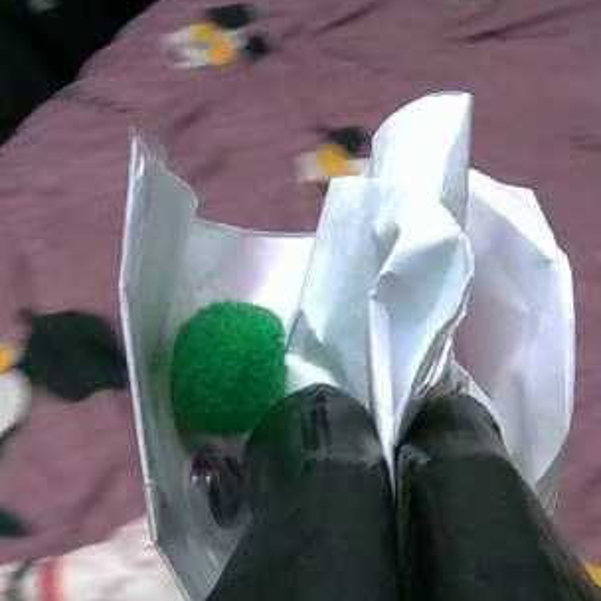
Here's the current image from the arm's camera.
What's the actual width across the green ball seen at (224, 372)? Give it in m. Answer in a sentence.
The span of the green ball seen at (224, 372) from edge to edge is 0.015 metres.

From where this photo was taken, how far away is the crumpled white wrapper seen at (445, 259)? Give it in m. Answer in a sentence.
The crumpled white wrapper seen at (445, 259) appears at a camera distance of 0.088 metres.

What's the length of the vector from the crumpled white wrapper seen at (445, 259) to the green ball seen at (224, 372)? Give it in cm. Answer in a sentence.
The green ball seen at (224, 372) lies at a distance from the crumpled white wrapper seen at (445, 259) of about 3.2 centimetres.

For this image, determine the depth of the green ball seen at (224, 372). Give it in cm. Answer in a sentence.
The distance between the lens and the green ball seen at (224, 372) is 10.3 centimetres.

